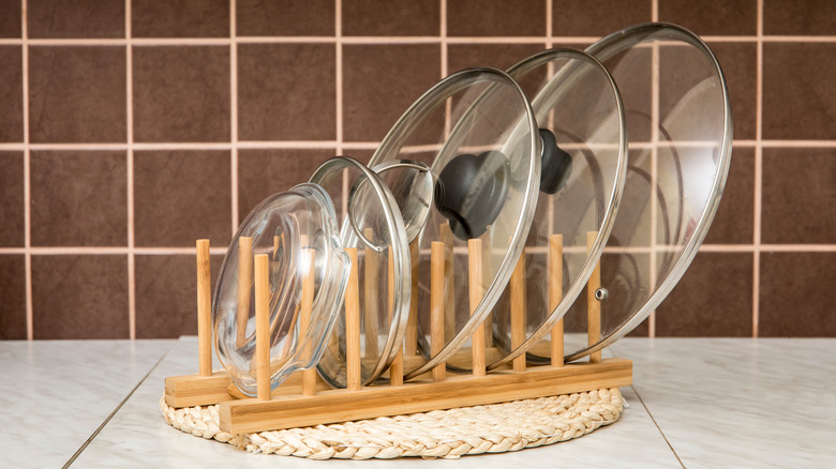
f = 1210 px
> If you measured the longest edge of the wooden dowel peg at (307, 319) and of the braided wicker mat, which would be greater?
the braided wicker mat
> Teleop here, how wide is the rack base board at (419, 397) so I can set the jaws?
2.4 cm
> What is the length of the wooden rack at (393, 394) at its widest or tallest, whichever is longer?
38.0 cm
